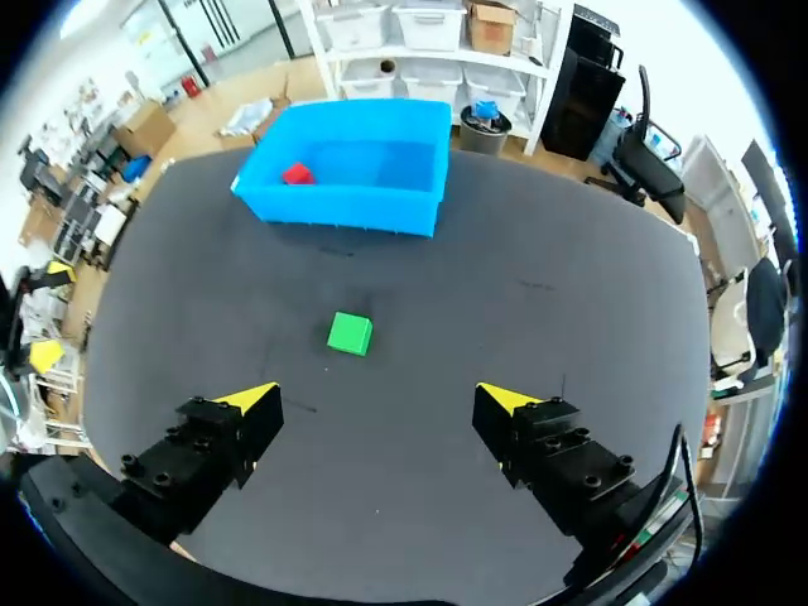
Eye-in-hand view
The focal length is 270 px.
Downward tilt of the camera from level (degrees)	72 deg
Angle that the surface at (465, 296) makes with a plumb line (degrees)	90 deg
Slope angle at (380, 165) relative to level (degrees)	2 deg
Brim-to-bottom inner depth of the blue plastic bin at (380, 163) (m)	0.07m
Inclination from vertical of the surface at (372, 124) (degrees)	3 deg
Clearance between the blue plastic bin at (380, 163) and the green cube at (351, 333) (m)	0.09m
